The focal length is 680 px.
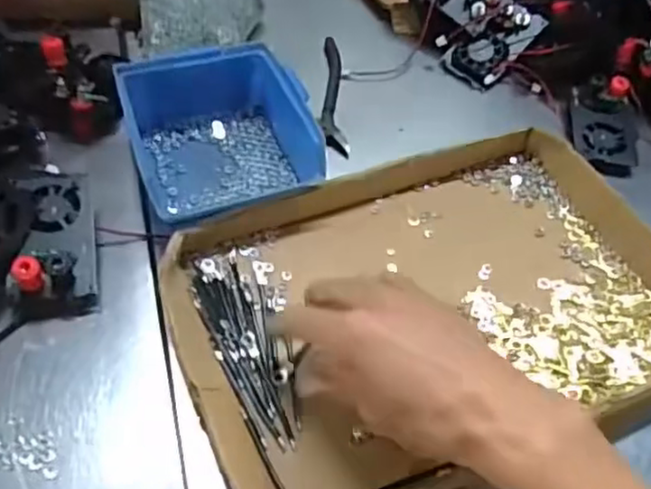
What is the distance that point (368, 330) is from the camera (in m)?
0.334

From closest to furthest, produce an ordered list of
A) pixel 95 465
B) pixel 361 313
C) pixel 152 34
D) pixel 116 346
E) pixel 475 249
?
pixel 361 313 < pixel 95 465 < pixel 116 346 < pixel 475 249 < pixel 152 34

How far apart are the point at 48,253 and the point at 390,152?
0.275 m

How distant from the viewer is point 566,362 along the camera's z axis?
43.9cm

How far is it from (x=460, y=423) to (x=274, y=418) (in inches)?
5.23

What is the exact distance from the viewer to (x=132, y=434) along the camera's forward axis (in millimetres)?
397

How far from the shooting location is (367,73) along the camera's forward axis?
24.51 inches

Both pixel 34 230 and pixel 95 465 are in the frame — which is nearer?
pixel 95 465

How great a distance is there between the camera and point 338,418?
409mm

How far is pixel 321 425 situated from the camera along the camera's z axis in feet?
1.331

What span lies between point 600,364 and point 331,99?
0.307 meters

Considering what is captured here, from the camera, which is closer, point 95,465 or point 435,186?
point 95,465

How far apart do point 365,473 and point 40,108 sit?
374mm

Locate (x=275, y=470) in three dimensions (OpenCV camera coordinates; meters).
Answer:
(-0.028, 0.128, 0.383)

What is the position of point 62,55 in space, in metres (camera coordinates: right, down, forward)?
(-0.203, -0.145, 0.531)

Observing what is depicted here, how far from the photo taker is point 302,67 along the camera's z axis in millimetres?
620

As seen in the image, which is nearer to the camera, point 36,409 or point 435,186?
point 36,409

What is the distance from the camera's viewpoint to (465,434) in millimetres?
310

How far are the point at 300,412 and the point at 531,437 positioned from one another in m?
0.151

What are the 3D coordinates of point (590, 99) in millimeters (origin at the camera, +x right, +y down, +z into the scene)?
(235, -128, 600)

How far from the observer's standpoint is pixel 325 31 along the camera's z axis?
0.658 m

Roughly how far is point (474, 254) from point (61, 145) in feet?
1.089

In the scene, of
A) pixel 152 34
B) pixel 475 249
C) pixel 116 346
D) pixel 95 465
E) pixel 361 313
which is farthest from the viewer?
pixel 152 34
